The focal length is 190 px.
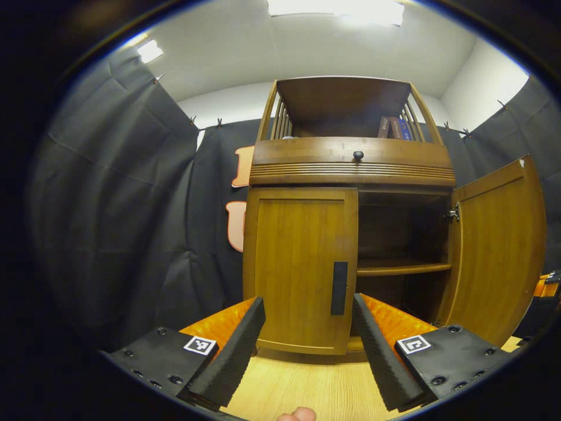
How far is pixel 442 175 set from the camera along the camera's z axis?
13.68 inches

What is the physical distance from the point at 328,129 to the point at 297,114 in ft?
0.624

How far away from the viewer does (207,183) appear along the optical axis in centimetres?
113.1

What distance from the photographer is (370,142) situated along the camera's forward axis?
0.430 metres

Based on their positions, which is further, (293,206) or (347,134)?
(347,134)

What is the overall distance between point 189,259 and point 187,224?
9.35 inches

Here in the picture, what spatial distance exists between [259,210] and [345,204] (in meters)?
0.215

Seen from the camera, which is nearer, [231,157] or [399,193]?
[399,193]

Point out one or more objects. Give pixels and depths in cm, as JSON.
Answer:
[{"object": "shelf", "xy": [402, 268], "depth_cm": 37.2}, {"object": "wooden shoe cabinet", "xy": [351, 160], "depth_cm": 43.5}, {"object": "dark vertical handle", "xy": [339, 288], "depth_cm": 35.7}]

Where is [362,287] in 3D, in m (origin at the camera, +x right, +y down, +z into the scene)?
(0.333, 0.372, 0.668)

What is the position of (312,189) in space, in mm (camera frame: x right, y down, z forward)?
(78, -58, 453)

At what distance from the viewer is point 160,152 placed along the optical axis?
0.874 meters

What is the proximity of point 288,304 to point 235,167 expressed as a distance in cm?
92.7

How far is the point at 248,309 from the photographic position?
12.5 centimetres

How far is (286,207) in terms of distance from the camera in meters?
0.464

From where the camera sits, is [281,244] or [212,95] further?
[212,95]

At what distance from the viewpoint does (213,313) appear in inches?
38.58

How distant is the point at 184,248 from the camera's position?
994 millimetres
